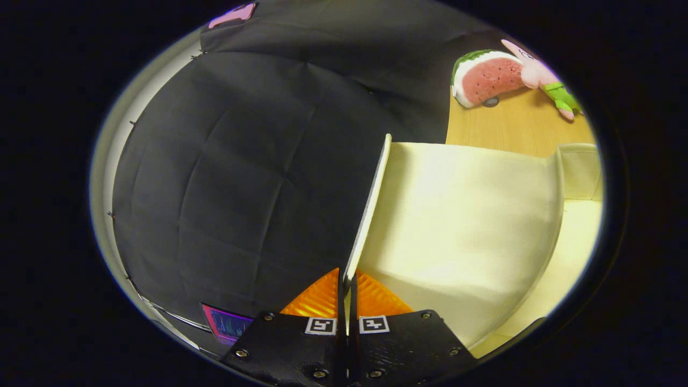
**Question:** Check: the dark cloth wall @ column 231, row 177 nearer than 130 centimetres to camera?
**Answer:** yes

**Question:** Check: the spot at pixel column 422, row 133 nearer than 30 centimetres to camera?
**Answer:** no

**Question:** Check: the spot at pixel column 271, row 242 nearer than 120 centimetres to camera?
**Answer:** yes

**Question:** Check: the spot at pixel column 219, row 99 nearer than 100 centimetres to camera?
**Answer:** yes

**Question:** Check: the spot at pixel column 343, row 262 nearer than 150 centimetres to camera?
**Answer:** yes

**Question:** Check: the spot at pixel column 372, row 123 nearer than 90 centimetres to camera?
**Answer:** yes

